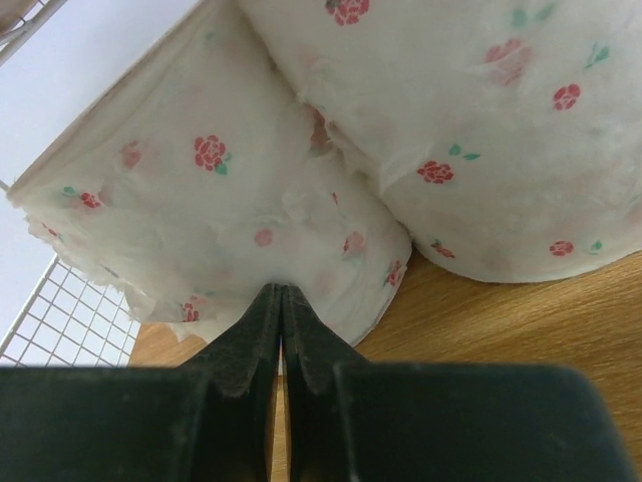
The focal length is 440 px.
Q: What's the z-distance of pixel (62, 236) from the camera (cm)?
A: about 12.3 cm
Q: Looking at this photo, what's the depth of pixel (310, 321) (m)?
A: about 0.107 m
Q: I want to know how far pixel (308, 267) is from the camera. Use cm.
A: about 14.2 cm
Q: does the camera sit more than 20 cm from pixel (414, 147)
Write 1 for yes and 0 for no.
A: 0
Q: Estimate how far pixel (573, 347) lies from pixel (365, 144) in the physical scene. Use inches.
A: about 3.1 in
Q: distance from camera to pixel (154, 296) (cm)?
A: about 13.5 cm
